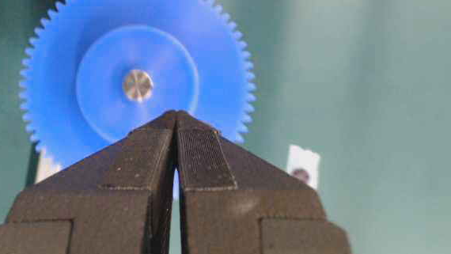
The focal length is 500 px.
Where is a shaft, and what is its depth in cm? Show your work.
Pixel: (138, 85)
Endpoints: (138, 70), (138, 101)
Span in pixels = 101 - 70 = 31 px
Real span: about 1.3 cm
Distance = focal length * real span / span in pixels = 500 * 1.3 / 31 = 21.0 cm
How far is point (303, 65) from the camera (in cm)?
29.7
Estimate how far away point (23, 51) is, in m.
0.285
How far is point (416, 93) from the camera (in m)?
0.303
